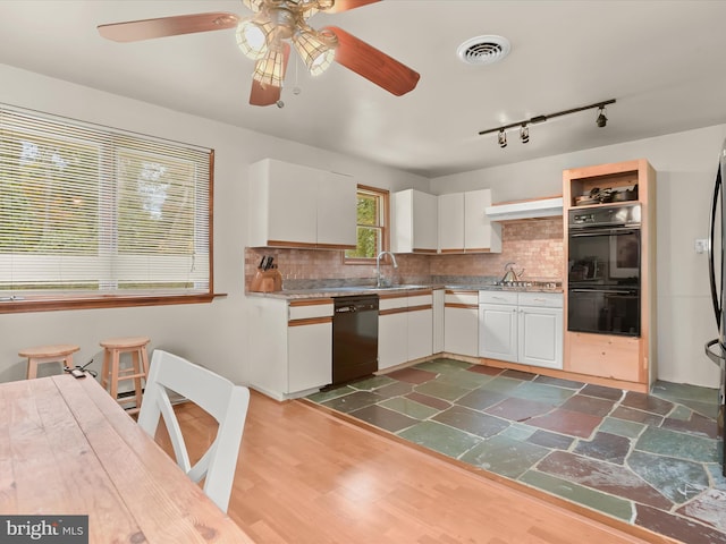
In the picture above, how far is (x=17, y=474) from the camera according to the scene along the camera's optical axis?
703 mm

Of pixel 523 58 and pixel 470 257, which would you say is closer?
pixel 523 58

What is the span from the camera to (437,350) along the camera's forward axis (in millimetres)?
4875

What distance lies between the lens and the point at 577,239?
3.92 m

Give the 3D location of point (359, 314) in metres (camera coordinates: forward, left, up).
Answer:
(3.88, 0.04, -0.42)

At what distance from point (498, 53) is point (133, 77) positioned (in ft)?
7.92

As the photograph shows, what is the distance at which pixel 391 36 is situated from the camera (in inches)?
87.3

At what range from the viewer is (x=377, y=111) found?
3283 millimetres

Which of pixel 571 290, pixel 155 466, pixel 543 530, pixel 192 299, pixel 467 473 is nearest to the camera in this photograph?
pixel 155 466

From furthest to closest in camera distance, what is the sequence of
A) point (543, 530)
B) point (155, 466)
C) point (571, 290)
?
point (571, 290) > point (543, 530) > point (155, 466)

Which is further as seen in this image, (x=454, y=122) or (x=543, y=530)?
(x=454, y=122)

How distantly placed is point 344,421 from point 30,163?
9.21 ft

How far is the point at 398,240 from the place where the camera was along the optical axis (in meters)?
5.13

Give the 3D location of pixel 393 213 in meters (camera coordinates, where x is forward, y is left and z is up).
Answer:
(5.19, -0.40, 0.77)

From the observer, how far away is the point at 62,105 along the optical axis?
2.76 m

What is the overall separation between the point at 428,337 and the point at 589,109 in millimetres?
2817

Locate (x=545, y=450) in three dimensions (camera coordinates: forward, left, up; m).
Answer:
(2.46, -1.14, -1.12)

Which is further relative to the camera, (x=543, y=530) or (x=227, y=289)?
(x=227, y=289)

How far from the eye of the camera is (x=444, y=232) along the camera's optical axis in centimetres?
532

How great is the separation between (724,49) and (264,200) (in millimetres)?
3351

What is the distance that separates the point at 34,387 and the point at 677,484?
2888mm

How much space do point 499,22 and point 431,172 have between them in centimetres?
343

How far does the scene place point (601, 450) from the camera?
2.45 metres
